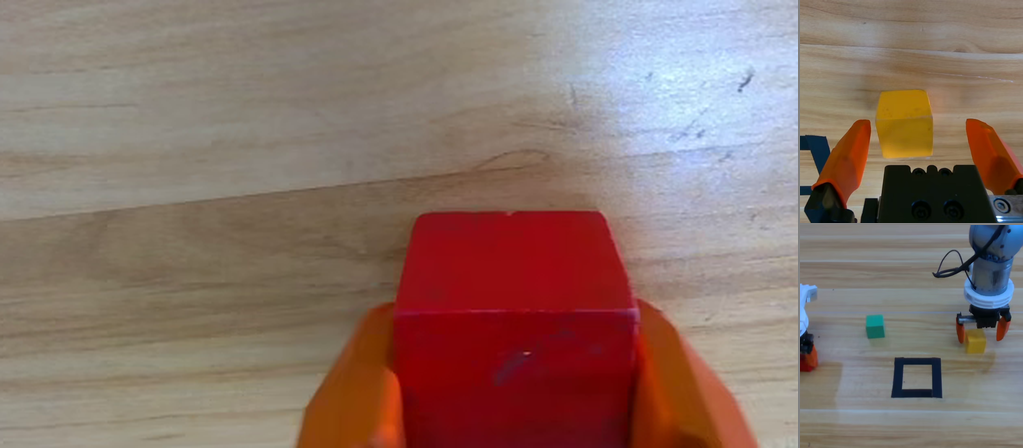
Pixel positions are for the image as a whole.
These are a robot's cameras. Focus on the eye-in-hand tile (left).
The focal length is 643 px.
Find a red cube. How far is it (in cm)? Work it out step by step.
Position in the image: (511, 339)
Endpoints: (394, 348), (639, 348)
Size in the image = 639 − 394 = 245 px
True size ≈ 4.1 cm
Distance from the camera = focal length × true size / size in the image = 643 × 4.1 / 245 = 10.8 cm
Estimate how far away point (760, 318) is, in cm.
14.8
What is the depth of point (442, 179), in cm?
13.5
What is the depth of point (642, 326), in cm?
12.1
